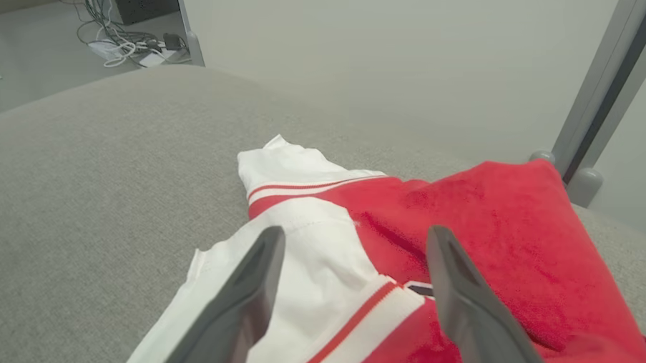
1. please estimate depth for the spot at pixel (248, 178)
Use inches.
9.7in.
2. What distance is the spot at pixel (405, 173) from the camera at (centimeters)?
30.4cm.
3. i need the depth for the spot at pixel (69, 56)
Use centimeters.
166.5cm.
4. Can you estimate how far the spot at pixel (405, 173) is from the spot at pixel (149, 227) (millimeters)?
201mm.
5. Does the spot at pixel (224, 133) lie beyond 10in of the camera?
Yes.
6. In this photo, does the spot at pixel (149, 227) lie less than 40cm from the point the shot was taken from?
Yes.
